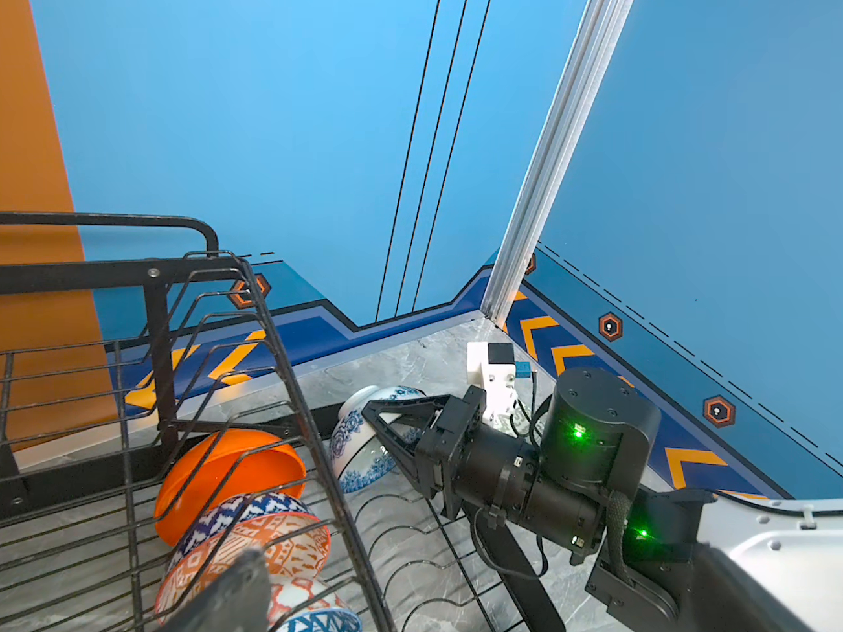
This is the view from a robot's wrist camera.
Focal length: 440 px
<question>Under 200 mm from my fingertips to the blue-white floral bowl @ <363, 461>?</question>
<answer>No</answer>
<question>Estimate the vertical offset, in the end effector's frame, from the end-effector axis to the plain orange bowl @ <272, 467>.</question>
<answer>180 mm down.</answer>
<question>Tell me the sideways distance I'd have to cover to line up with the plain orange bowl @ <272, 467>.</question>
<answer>177 mm to the left.</answer>
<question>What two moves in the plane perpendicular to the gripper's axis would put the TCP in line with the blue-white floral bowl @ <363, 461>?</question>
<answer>107 mm to the left, then 196 mm down.</answer>
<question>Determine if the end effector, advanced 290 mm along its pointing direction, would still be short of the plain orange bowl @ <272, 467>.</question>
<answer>No</answer>
